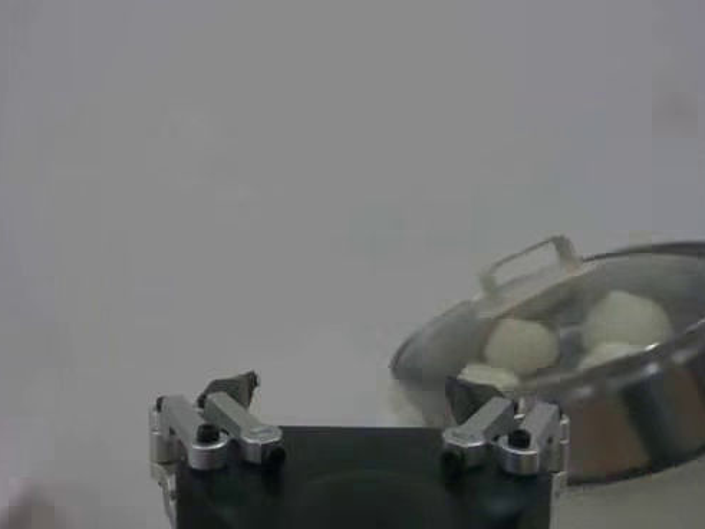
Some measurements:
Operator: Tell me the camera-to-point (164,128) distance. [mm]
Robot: 674 mm
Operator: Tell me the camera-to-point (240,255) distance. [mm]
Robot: 692 mm
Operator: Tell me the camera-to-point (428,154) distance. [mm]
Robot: 717 mm
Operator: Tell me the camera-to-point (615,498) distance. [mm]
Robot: 297 mm
